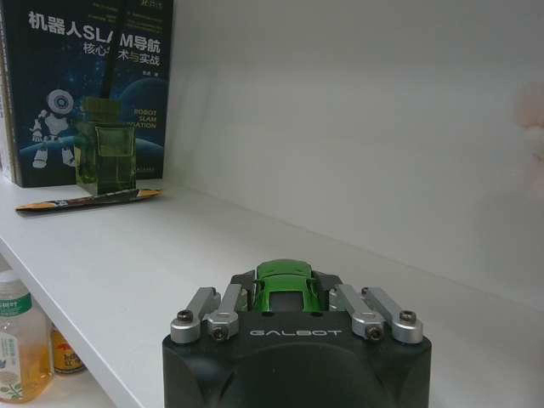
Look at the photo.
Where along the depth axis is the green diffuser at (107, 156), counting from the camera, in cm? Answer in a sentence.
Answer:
The green diffuser at (107, 156) lies at roughly 38.6 centimetres from the camera.
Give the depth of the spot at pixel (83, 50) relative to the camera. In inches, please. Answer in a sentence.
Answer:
The spot at pixel (83, 50) appears at a camera distance of 16.1 inches.
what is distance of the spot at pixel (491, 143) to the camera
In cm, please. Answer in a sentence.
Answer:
The spot at pixel (491, 143) has a depth from the camera of 23.8 centimetres.
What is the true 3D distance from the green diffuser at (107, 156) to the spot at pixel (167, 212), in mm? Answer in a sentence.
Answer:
The vector from the green diffuser at (107, 156) to the spot at pixel (167, 212) has a length of 102 millimetres.
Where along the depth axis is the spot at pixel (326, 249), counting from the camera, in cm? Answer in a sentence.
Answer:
In this image, the depth of the spot at pixel (326, 249) is roughly 30.9 centimetres.
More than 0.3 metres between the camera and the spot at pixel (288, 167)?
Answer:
yep
